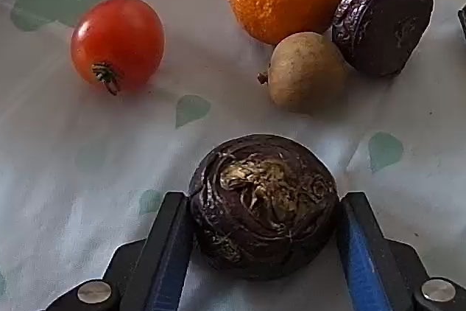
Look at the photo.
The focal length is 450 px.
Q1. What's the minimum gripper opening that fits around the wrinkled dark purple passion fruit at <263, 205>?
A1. Something like 3.7 cm.

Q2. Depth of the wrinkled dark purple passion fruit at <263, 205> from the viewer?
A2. The depth is 10.5 cm.

